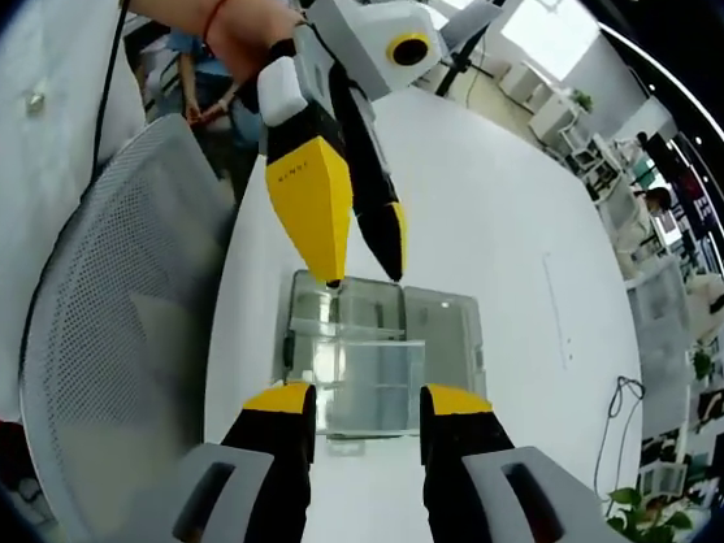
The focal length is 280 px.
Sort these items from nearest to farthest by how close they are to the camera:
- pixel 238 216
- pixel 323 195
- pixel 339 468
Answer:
pixel 323 195, pixel 339 468, pixel 238 216

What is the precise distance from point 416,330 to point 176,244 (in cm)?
27.2

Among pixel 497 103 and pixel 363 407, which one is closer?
pixel 363 407

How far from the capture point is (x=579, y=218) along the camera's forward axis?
670mm

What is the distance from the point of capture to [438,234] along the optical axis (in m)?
0.405

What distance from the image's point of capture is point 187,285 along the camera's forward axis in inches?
9.99

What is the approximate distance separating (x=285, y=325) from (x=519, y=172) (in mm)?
684

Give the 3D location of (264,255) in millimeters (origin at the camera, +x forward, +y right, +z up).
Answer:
(303, -112, 18)

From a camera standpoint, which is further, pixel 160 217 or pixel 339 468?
pixel 339 468

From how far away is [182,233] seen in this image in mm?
238

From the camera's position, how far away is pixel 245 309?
27.0 cm

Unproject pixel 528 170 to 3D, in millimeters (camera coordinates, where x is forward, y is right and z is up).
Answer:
(646, 476, 287)

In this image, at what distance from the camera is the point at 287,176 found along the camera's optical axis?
7.9 centimetres

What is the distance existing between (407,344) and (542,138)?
3812mm

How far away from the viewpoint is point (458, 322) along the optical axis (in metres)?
0.322

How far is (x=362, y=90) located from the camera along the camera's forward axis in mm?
155

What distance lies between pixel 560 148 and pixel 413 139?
358.0cm
